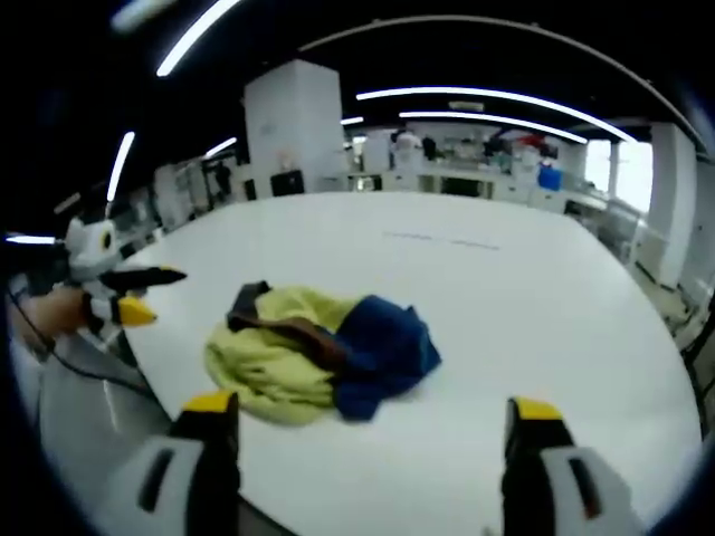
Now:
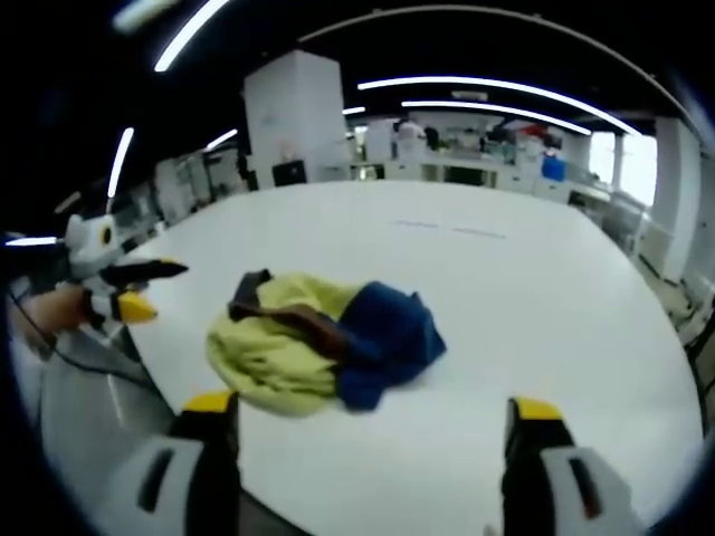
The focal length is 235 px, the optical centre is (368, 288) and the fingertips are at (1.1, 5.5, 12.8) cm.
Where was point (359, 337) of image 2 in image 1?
[355, 350]
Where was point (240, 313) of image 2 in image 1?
[239, 324]
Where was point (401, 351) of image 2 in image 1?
[397, 362]
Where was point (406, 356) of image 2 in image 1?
[401, 368]
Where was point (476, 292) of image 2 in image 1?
[471, 303]
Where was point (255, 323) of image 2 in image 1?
[253, 334]
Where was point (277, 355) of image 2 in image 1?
[275, 366]
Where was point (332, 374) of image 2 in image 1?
[329, 386]
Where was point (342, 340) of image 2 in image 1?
[339, 352]
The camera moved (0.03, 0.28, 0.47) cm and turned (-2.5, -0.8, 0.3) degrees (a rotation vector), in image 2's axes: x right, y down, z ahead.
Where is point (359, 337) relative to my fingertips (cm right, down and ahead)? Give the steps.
In image 1: (355, 350)
Lens distortion: small
With the camera's turn undone = (355, 350) rotated by (2.5, 0.8, -0.3) degrees = (359, 339)
Disparity in y = 339 - 337 = 2 px, too small to triangulate
Estimated depth ≈ 21.2 cm
Right of the camera = (x - centre x) × depth / focal length = (359 - 368) × 21.2 / 235 = -0.8 cm
Down from the camera = (y - centre y) × depth / focal length = (337 - 288) × 21.2 / 235 = 4.4 cm
From the fingertips = (right, down, depth) - fingertips = (-0.8, 4.4, 21.2) - (1.1, 5.5, 12.8) = (-1.9, -1.1, 8.4) cm
Would the fingertips close on that exact spot? no
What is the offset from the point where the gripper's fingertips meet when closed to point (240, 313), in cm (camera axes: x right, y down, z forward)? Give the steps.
In image 1: (239, 324)
Lens distortion: too large to triangulate
Estimated depth ≈ 24.2 cm
Right of the camera ≈ -14.7 cm
Down from the camera ≈ 2.8 cm
From the fingertips = (right, down, depth) - fingertips = (-14.7, 2.8, 24.2) - (1.1, 5.5, 12.8) = (-15.8, -2.7, 11.4) cm
Would the fingertips close on that exact spot? no
